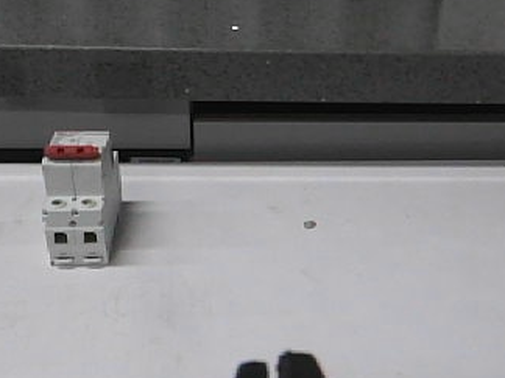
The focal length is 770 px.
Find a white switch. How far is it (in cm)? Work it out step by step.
Location: (80, 199)
Opposite edges: (79, 130), (83, 264)
Span in the image = √((83 − 79)² + (264 − 130)²) = 134 px
Physical span ≈ 8.5 cm
Distance = focal length × physical span / span in the image = 770 × 8.5 / 134 = 48.8 cm
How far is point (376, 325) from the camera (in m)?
0.437
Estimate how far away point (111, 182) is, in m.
0.494
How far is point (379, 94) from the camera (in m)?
0.560
